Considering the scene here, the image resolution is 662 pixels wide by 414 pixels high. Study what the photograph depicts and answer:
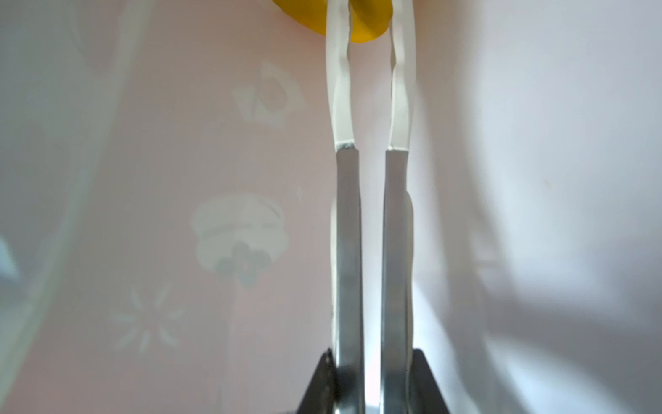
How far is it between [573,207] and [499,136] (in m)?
0.033

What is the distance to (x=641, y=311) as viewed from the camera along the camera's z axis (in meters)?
0.066

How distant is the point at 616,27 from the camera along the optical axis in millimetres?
70

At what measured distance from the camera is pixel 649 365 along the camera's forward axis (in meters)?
0.065

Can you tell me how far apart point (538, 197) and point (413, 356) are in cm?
6.3

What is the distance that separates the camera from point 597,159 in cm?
7.4

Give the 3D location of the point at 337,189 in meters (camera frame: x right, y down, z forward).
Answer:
(0.003, -0.005, 0.088)

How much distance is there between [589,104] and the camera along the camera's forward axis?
7.5 centimetres

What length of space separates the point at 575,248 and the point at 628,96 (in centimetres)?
4.3

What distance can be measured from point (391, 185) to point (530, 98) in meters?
0.058

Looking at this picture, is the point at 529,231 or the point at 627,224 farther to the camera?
the point at 529,231

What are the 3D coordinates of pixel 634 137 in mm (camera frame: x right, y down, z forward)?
(84, -18, 67)

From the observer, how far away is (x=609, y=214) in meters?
0.072

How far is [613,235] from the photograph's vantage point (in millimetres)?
71

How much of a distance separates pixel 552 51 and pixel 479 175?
0.044 m

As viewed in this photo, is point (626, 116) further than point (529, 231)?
No

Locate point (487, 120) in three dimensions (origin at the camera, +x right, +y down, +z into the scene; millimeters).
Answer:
(60, -31, 101)

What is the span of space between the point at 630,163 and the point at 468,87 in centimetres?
5.8

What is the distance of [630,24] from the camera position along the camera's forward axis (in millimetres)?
68

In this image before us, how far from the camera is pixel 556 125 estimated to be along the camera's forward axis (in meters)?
0.082
